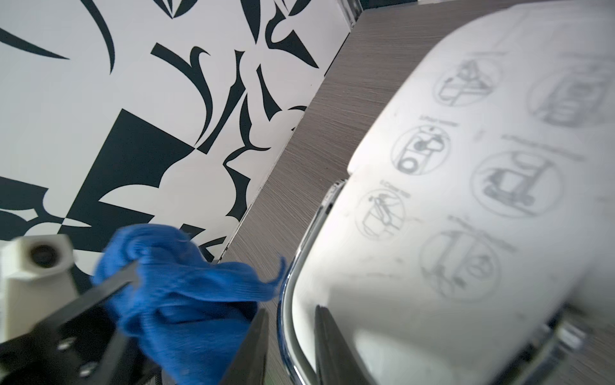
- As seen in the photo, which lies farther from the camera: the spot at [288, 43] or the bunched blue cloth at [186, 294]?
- the spot at [288, 43]
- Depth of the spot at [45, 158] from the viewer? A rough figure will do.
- 0.34 m
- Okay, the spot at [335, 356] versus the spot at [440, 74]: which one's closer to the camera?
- the spot at [335, 356]
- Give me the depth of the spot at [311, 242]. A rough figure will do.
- 0.12 m
